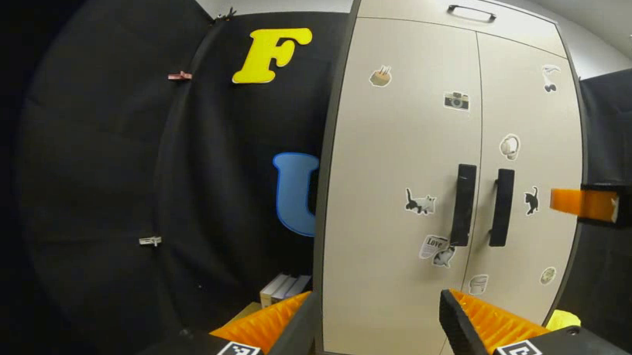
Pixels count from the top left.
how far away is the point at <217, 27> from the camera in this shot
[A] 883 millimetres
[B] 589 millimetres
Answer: [A] 883 millimetres
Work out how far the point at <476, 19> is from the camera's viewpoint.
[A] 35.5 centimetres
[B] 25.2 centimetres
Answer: [A] 35.5 centimetres
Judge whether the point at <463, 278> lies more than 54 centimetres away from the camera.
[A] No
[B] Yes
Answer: [A] No
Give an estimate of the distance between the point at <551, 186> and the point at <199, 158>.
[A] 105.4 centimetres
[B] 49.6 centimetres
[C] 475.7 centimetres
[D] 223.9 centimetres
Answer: [A] 105.4 centimetres
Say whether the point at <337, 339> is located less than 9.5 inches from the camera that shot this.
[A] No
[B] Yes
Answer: [A] No
